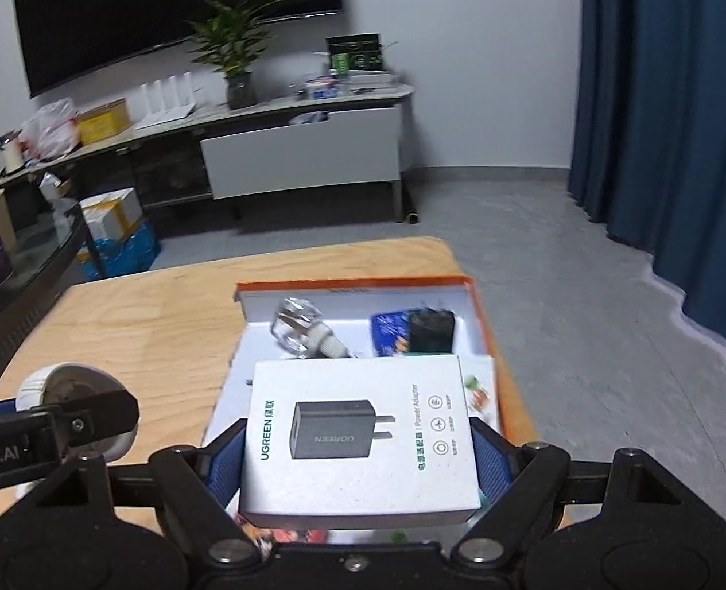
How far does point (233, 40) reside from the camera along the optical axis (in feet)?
3.88

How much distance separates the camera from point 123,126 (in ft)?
4.67

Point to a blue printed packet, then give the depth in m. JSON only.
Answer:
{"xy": [388, 332], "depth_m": 0.359}

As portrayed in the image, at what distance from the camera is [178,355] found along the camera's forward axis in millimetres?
409

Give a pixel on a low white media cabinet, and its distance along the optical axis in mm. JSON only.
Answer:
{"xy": [302, 151], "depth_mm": 1253}

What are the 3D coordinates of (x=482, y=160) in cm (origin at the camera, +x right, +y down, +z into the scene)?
(50.9, -57.7, 171.7)

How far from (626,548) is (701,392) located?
1043 millimetres

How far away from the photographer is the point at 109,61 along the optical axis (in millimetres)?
1310

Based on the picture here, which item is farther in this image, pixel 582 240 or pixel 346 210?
pixel 346 210

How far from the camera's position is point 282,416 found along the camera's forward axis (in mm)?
124

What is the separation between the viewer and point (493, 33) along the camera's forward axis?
1.37 m

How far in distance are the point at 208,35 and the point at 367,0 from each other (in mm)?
589

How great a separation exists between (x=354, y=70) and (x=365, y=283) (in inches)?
50.58

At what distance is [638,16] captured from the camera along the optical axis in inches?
35.21

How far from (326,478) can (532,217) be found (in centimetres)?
154.8

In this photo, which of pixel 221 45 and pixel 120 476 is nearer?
pixel 120 476

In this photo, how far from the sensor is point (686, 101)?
2.874 feet

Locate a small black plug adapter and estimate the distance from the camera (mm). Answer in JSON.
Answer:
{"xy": [431, 332], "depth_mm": 298}

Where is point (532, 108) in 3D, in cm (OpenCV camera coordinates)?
(69.6, -77.5, 155.1)

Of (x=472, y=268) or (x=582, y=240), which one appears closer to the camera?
(x=472, y=268)
